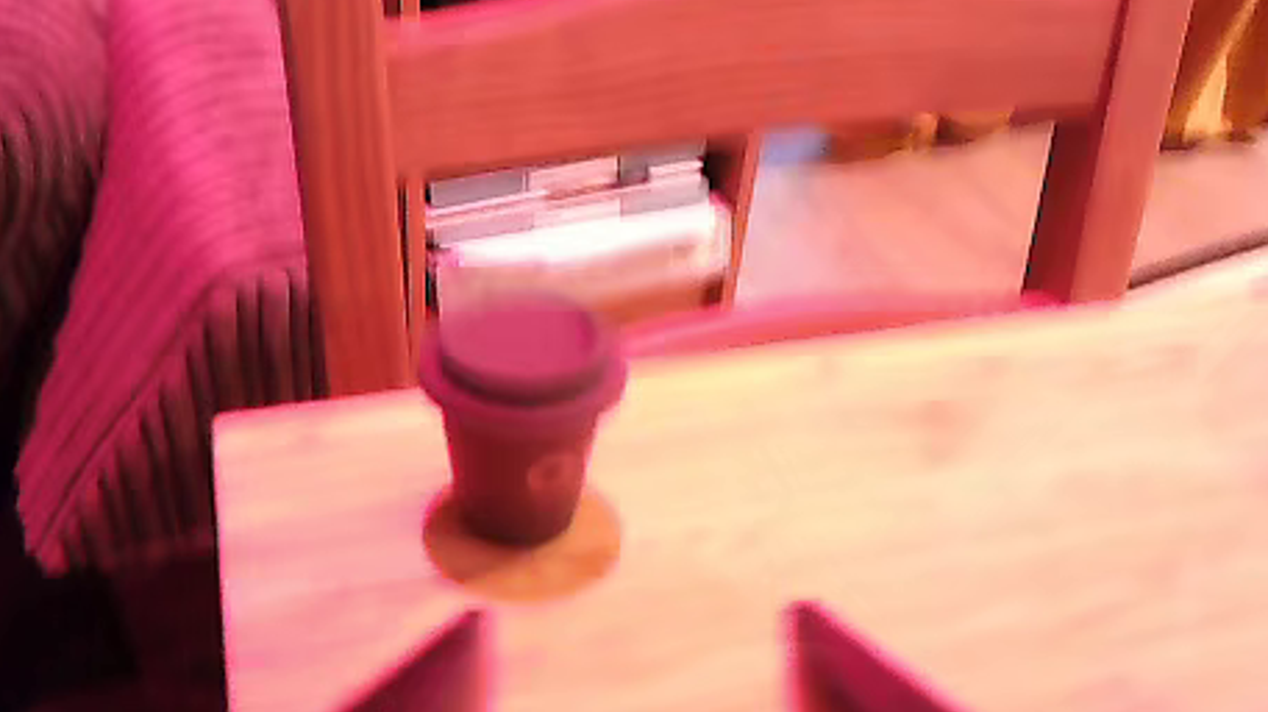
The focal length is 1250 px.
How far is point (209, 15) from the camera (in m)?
0.730
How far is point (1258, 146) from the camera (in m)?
2.010
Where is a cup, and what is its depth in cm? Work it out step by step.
Pixel: (524, 371)
Endpoints: (449, 440), (620, 392)
Size in pixels = √((620 - 449)² + (440 - 392)²) = 178 px
Actual size ≈ 3.2 cm
Depth = focal length × actual size / size in pixels = 1250 × 3.2 / 178 = 22.5 cm
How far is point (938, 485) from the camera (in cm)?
25.9
